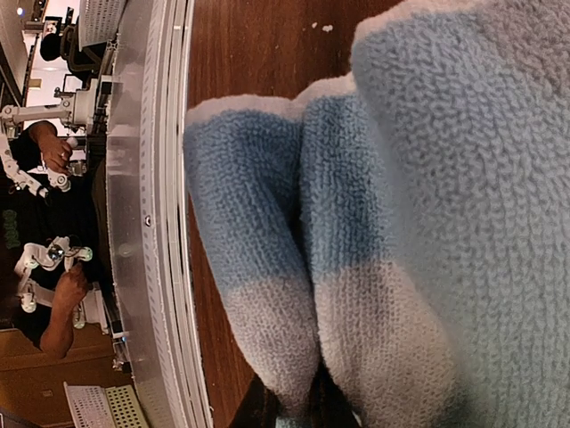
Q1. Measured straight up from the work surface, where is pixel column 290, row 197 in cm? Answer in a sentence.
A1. Relative to the work surface, the height of pixel column 290, row 197 is 1.9 centimetres.

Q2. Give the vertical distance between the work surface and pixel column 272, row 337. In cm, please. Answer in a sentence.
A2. Relative to the work surface, the height of pixel column 272, row 337 is 2.7 centimetres.

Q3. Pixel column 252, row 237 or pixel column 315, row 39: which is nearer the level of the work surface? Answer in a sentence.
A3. Of pixel column 252, row 237 and pixel column 315, row 39, pixel column 315, row 39 is lower.

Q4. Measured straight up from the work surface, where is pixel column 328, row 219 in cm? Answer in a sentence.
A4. Relative to the work surface, the height of pixel column 328, row 219 is 1.6 centimetres.

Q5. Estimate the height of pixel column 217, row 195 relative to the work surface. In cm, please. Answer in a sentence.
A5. Measured up from the work surface, pixel column 217, row 195 is at 3.6 centimetres.

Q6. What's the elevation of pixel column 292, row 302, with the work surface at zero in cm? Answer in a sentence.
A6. Pixel column 292, row 302 is 2.3 centimetres above the work surface.

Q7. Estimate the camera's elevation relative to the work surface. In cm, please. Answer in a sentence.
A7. The camera is 6.8 centimetres above the work surface.

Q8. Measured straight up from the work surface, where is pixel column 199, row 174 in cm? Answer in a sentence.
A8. Relative to the work surface, the height of pixel column 199, row 174 is 3.8 centimetres.

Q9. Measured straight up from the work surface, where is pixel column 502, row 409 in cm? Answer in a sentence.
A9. Relative to the work surface, the height of pixel column 502, row 409 is 0.0 centimetres.

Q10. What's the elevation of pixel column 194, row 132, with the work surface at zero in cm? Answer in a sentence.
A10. Pixel column 194, row 132 is 3.9 centimetres above the work surface.

